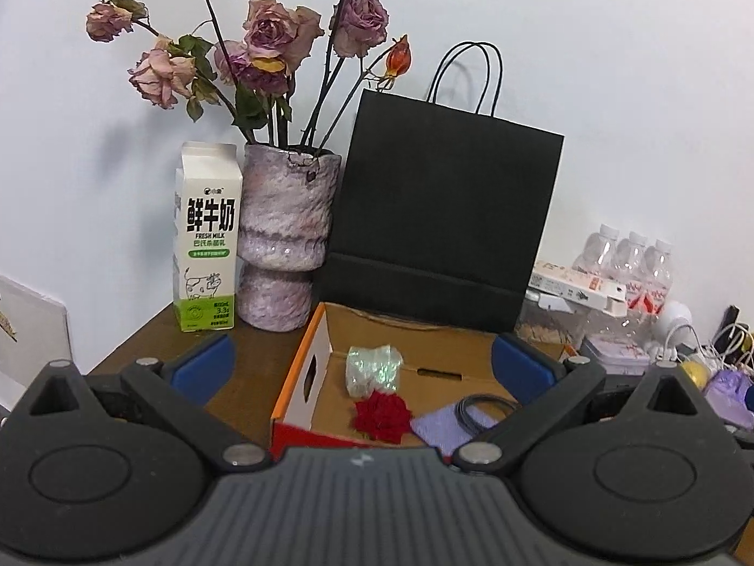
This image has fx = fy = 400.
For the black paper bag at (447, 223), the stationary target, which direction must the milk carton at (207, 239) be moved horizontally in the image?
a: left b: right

b: right

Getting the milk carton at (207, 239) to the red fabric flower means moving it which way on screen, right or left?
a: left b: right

b: right

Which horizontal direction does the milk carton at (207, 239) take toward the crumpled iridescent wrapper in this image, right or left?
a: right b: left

a: right

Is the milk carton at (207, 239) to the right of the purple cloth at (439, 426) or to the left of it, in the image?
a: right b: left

b: left

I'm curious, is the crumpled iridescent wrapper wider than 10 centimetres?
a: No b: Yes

a: No

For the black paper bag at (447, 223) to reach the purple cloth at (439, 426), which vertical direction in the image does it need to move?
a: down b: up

a: down

